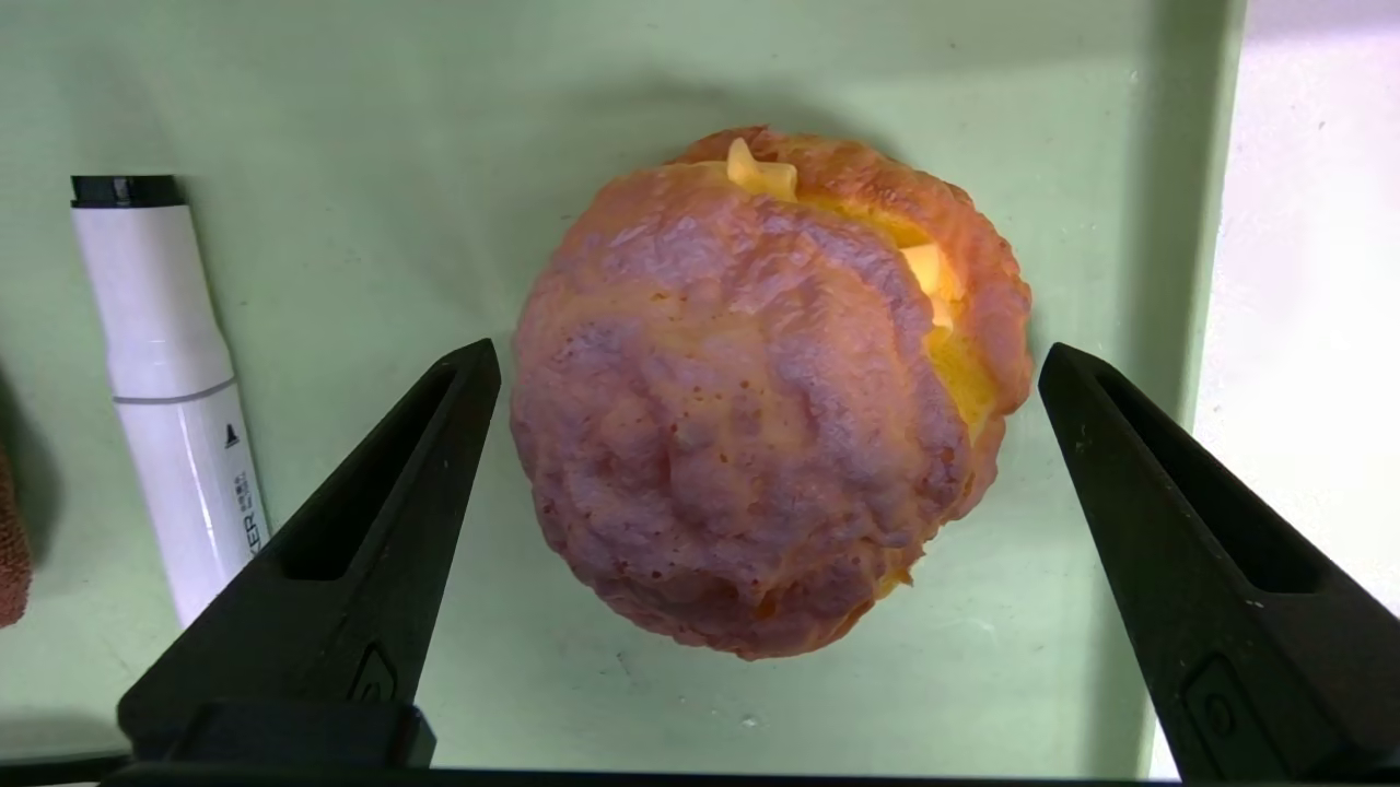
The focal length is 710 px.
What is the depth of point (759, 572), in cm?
8.0
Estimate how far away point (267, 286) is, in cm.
12.7
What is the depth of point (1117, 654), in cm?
15.0
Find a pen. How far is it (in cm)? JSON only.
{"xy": [176, 382], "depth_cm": 12.1}
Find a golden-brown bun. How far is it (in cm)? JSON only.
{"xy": [755, 415], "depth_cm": 7.3}
